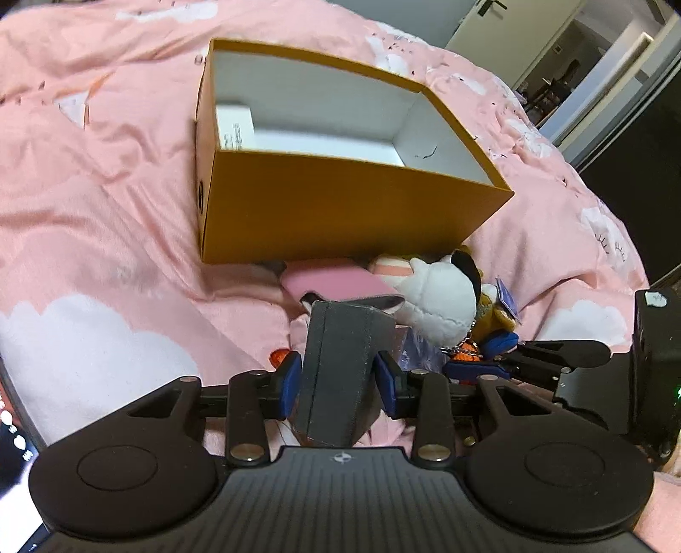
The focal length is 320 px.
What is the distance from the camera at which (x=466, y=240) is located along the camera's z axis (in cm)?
37.5

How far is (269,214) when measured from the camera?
0.222 meters

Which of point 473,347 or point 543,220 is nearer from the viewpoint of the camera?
point 473,347

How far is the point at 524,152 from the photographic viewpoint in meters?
0.666

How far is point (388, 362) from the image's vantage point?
12.4 cm

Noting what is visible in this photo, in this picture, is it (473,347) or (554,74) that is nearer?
(473,347)

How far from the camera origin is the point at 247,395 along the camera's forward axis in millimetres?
86

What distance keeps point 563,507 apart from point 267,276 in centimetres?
25.9

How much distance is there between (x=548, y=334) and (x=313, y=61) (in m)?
0.406

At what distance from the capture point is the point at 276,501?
0.154 feet

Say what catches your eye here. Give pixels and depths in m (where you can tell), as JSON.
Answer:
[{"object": "dark grey box", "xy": [341, 353], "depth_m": 0.132}, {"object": "dark doorway", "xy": [567, 69], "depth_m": 2.829}, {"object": "orange cardboard box", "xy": [341, 204], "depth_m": 0.238}, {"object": "small orange-red charm", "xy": [281, 355]}, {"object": "soft pink duvet", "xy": [107, 238], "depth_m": 0.153}]

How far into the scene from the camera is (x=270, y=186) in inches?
7.78

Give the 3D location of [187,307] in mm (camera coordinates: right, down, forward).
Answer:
(-97, 14, 183)

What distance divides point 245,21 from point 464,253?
1.702 feet

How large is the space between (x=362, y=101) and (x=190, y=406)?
422 mm

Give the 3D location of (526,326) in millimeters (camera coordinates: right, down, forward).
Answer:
(206, 46, 310)

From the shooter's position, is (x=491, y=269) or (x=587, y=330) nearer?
(x=587, y=330)

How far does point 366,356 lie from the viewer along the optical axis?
12.9 cm
